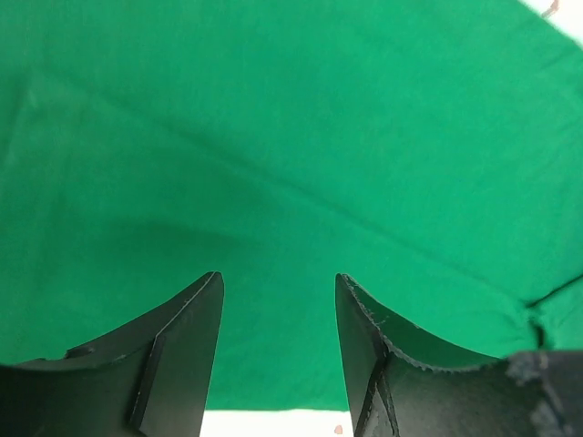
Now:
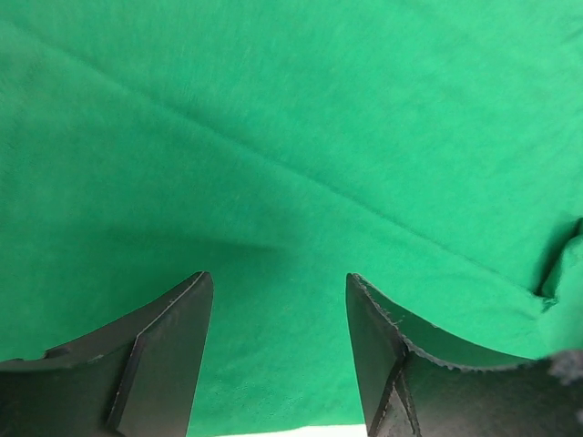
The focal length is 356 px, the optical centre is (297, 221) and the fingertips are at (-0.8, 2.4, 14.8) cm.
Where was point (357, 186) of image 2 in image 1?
[342, 198]
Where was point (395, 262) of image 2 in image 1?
[381, 266]
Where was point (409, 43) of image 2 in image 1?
[387, 76]
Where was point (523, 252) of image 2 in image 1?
[510, 261]
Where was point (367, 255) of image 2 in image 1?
[354, 258]
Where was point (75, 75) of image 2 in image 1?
[110, 114]
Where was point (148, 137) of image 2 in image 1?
[164, 159]
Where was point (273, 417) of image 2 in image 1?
[267, 397]
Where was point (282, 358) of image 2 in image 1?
[276, 346]
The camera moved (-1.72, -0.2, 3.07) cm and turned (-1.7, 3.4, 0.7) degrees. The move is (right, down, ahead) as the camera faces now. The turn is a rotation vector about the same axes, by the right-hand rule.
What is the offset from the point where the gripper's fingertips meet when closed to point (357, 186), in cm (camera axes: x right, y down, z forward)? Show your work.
In image 1: (342, 198)
Lens distortion: small
With the camera's turn undone = (342, 198) rotated by (1.7, -3.4, -0.7) degrees = (320, 187)
Disparity in x = 320 - 357 = -37 px
Pixels from centre = 320 - 297 = 23 px
Depth = (focal length * move right - pixels from centre * move ahead) / disparity = (356 * (-1.72) - 23 * 3.07) / (-37) = (-612.32 - 70.61) / (-37) = -682.93 / (-37) = 18.5 cm
Right of the camera = (x - centre x) * depth / focal length = (357 - 297) * 18.5 / 356 = 3.1 cm
Down from the camera = (y - centre y) * depth / focal length = (186 - 221) * 18.5 / 356 = -1.8 cm
From the fingertips = (right, down, depth) - fingertips = (3.1, -1.8, 18.5) - (-0.8, 2.4, 14.8) = (3.9, -4.2, 3.7) cm
Between the fingers? no
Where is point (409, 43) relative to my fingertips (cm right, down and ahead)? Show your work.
In image 1: (387, 76)
Lens distortion: small
With the camera's turn undone = (387, 76) rotated by (1.7, -3.4, -0.7) degrees = (364, 65)
Disparity in x = 364 - 409 = -45 px
Pixels from centre = 364 - 297 = 67 px
Depth = (focal length * move right - pixels from centre * move ahead) / disparity = (356 * (-1.72) - 67 * 3.07) / (-45) = (-612.32 - 205.69) / (-45) = -818.01 / (-45) = 18.2 cm
Right of the camera = (x - centre x) * depth / focal length = (409 - 297) * 18.2 / 356 = 5.7 cm
Down from the camera = (y - centre y) * depth / focal length = (43 - 221) * 18.2 / 356 = -9.1 cm
From the fingertips = (right, down, depth) - fingertips = (5.7, -9.1, 18.2) - (-0.8, 2.4, 14.8) = (6.5, -11.5, 3.4) cm
Between the fingers? no
